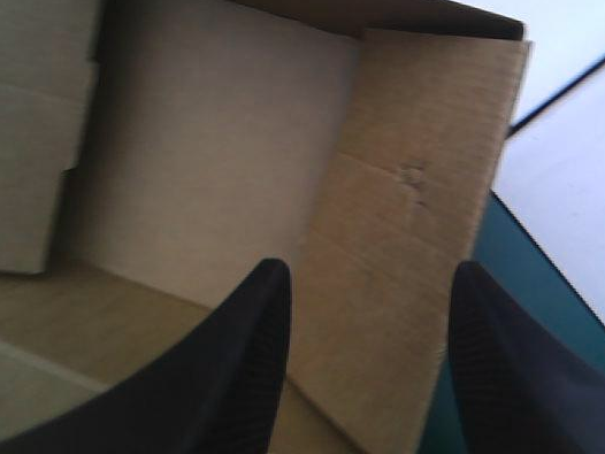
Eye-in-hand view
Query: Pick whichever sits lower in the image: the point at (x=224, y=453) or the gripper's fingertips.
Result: The point at (x=224, y=453).
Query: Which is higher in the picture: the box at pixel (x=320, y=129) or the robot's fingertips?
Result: The box at pixel (x=320, y=129).
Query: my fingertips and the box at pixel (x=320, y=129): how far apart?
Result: Around 0.23 m.
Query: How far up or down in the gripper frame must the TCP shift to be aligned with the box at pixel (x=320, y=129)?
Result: Down 0.04 m.
